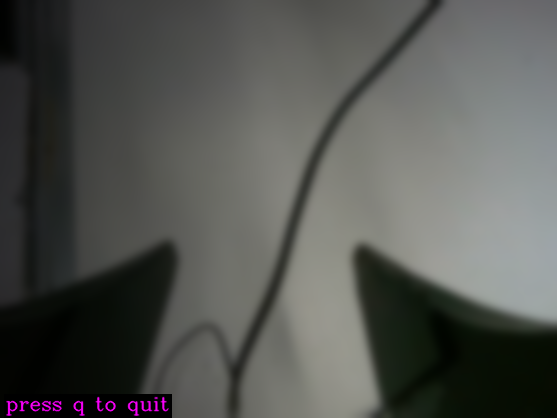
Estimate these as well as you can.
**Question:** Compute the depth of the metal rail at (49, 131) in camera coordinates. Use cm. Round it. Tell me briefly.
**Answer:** 36 cm from the camera.

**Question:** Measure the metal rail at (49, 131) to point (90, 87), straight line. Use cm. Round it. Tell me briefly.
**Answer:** Roughly 6 cm in a straight line.

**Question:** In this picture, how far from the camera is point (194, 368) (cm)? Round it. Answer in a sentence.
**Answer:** The depth is 28 cm.

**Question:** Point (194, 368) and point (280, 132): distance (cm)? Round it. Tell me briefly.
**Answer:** Roughly 24 cm.

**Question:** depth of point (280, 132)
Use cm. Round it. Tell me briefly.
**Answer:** Roughly 36 cm.

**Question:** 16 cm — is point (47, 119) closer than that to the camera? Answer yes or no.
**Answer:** No

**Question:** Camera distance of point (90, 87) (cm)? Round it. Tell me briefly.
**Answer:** About 37 cm.

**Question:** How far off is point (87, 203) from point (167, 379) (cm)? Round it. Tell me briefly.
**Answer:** Looks like 18 cm.

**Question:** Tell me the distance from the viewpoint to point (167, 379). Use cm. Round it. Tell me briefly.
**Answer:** Roughly 27 cm.

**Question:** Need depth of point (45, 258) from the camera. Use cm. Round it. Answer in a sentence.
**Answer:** The camera is 31 cm from point (45, 258).

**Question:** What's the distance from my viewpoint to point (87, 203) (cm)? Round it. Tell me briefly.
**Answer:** Approximately 32 cm.

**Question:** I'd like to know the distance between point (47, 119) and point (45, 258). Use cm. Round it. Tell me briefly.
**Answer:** Roughly 16 cm.

